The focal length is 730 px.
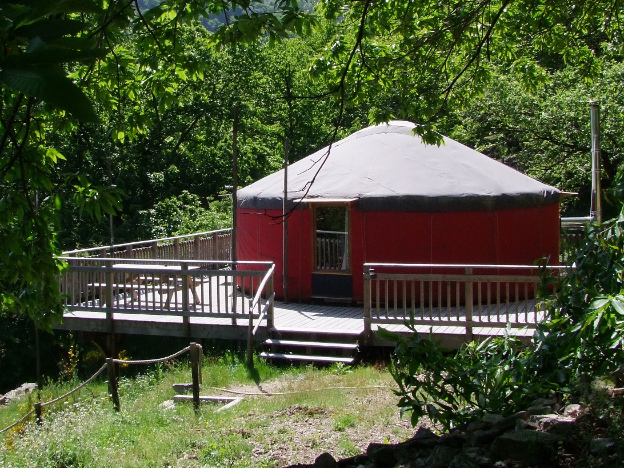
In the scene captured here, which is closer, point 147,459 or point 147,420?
point 147,459

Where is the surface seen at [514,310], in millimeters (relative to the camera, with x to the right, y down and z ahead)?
(3211, 1191, 12004)

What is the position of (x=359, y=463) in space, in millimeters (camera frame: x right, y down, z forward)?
(252, 1235, 4122)

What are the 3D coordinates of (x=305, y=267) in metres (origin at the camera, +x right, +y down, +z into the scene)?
(-0.13, 0.60, 13.76)

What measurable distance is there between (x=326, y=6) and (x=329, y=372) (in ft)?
19.7

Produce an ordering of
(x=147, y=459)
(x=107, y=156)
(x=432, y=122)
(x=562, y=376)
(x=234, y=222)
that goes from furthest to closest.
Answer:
(x=107, y=156)
(x=234, y=222)
(x=147, y=459)
(x=432, y=122)
(x=562, y=376)

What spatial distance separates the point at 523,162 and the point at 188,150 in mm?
10742

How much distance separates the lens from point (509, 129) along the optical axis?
22071 mm

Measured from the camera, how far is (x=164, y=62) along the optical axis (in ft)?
16.3

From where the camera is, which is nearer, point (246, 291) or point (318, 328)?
point (318, 328)

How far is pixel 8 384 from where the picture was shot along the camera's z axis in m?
15.8

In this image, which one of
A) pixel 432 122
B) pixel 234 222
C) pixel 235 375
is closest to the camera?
pixel 432 122

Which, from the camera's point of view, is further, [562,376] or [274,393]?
[274,393]

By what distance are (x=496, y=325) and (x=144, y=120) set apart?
6.95 m

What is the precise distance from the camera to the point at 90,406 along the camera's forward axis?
8.97 m

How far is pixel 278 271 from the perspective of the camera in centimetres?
1395

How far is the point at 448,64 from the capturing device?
22.3 feet

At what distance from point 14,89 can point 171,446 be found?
652cm

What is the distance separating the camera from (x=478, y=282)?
1186 centimetres

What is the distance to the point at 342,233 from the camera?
14.0m

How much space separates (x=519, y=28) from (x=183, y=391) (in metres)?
6.05

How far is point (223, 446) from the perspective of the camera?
21.8 ft

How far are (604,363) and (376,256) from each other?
9118 millimetres
